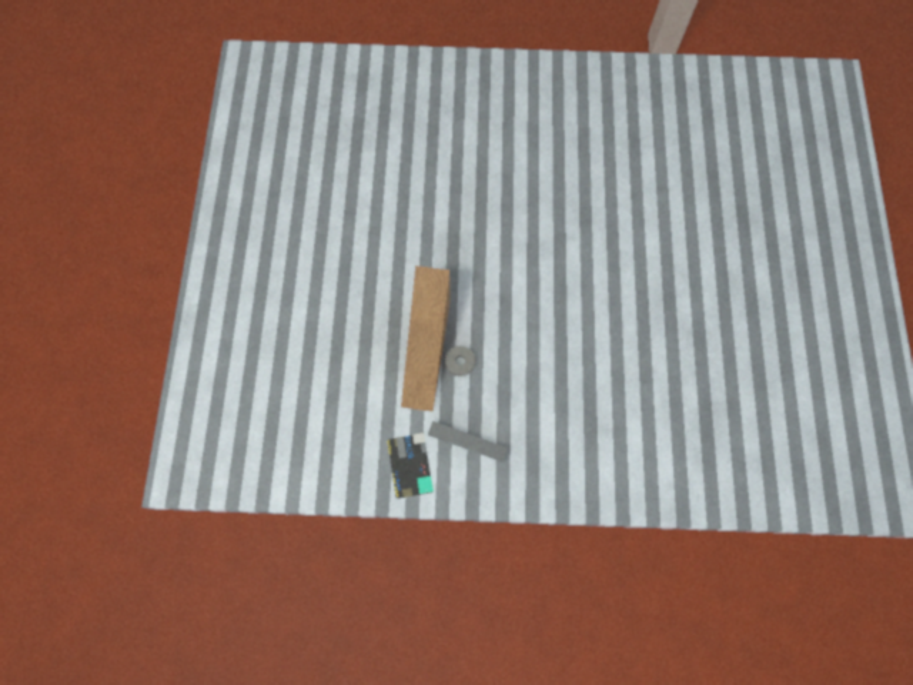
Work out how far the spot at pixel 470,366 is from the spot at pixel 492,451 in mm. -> approx. 131 mm
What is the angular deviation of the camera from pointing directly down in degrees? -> approx. 19°
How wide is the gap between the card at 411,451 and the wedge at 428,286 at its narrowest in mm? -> approx. 33 mm
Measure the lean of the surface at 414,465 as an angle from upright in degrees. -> approx. 90°
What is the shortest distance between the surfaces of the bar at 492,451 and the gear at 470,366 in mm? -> approx. 77 mm
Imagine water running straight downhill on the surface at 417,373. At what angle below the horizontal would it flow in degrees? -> approx. 33°
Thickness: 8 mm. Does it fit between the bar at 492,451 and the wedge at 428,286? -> yes
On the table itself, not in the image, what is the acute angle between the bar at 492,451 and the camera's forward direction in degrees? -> approx. 70°
